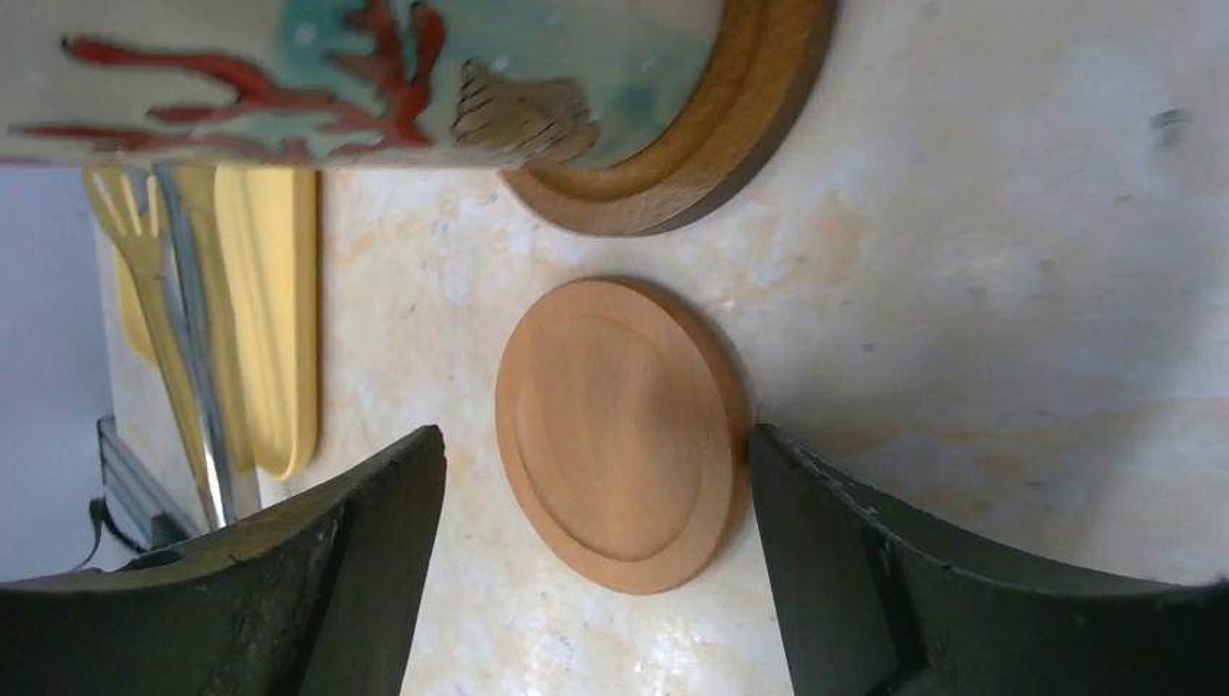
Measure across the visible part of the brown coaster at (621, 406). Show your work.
Real span ≈ 8.8 cm
Edges: (622, 280), (622, 590)
Span in pixels = 590 - 280 = 310 px
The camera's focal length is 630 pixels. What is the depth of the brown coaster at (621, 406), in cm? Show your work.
Depth = focal length · real span / span in pixels = 630 · 8.8 / 310 = 17.9 cm
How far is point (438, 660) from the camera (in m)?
0.27
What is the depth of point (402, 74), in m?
0.09
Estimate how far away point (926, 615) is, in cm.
6.8
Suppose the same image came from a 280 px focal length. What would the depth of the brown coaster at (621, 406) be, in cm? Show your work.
Depth = focal length · real span / span in pixels = 280 · 8.8 / 310 = 7.9 cm
